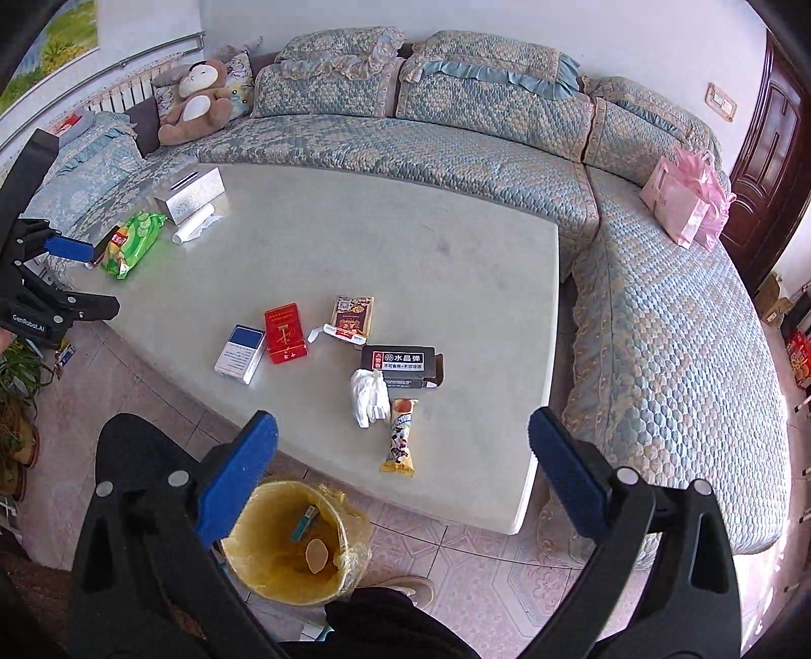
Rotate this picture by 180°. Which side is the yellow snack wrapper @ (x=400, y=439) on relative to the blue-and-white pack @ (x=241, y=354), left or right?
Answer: Left
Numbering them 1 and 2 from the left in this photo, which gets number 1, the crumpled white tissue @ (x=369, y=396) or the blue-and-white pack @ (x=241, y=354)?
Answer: The blue-and-white pack
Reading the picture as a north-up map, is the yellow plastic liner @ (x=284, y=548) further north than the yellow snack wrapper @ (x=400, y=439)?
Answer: No
